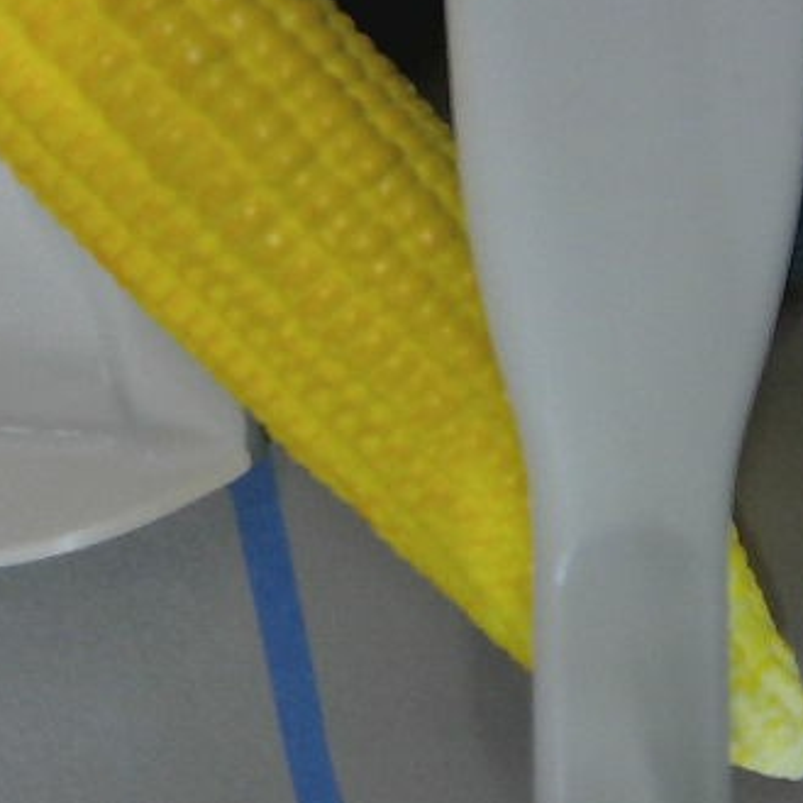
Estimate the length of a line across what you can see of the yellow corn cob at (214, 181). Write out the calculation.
Actual size: about 4.6 cm
Edge pixels: (114, 277), (363, 40)
Size in pixels = sqrt((363 - 114)^2 + (277 - 40)^2) = 344 px
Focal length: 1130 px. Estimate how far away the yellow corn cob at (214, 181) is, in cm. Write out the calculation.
Distance from the camera = focal length * actual size / size in pixels = 1130 * 4.6 / 344 = 15.1 cm
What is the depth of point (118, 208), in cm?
14.4
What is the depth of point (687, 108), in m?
0.119
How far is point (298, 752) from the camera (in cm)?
22.3
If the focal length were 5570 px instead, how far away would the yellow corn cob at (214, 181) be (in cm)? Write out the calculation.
Distance from the camera = focal length * actual size / size in pixels = 5570 * 4.6 / 344 = 74.5 cm
